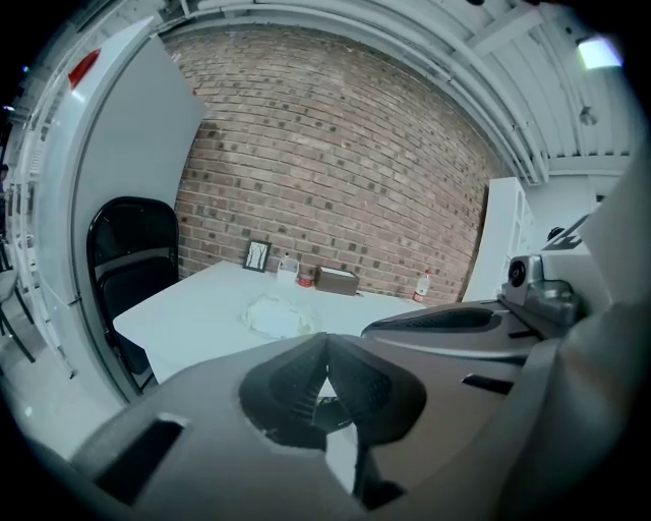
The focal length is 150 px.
Q: Looking at this photo, what's the depth of point (350, 174)?
A: Around 741 millimeters.
Q: Which is nearer in depth, point (442, 284) or point (188, 288)?
A: Pretty sure it's point (188, 288).
Q: What's the depth of point (251, 291) in this frame?
A: The camera is 512 millimeters from point (251, 291).
Q: For this image, is point (249, 137) less than 1000 millimeters away from the camera? Reply YES or NO.
A: YES.
Q: Camera distance of point (354, 248)?
A: Approximately 827 millimeters.
Q: Looking at this photo, what's the depth of point (299, 255)?
A: The depth is 781 millimeters.
